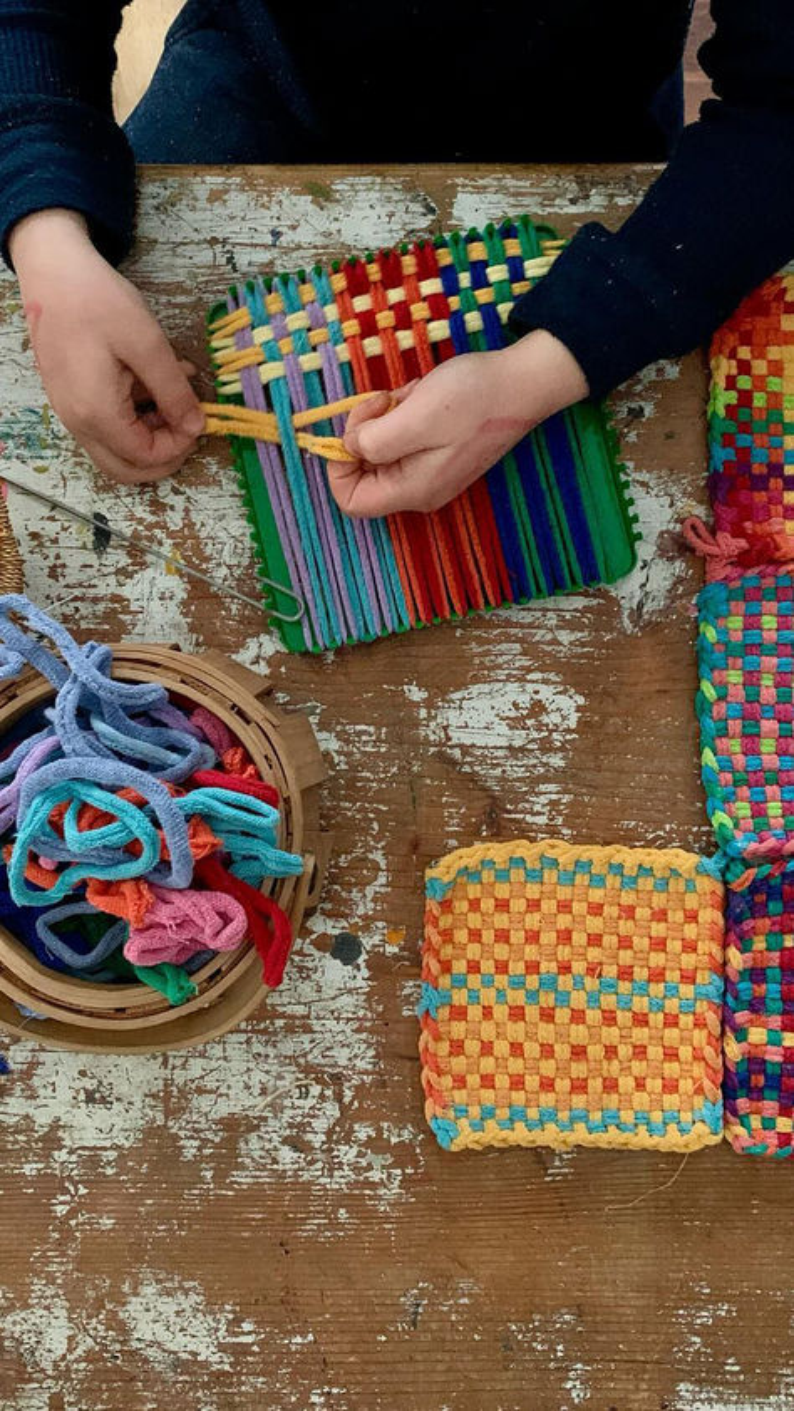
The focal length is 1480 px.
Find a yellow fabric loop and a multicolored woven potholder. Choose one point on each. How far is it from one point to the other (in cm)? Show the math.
Yellow fabric loop: pixel (270, 424), depth ≈ 74.7 cm
Multicolored woven potholder: pixel (391, 347), depth ≈ 73.9 cm
Offset in the image plane ≈ 7.1 cm
Depth offset = 74.7 - 73.9 = 0.8 cm
Distance = √(offset in the image plane² + depth offset²) = √(7.1² + 0.8²) = 7.1 cm
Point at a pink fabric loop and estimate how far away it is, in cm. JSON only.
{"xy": [185, 927], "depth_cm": 63.8}
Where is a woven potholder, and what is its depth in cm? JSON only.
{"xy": [573, 996], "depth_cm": 75.9}
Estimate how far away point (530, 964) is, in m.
0.760
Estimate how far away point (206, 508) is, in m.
0.767
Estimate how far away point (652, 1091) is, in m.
0.752
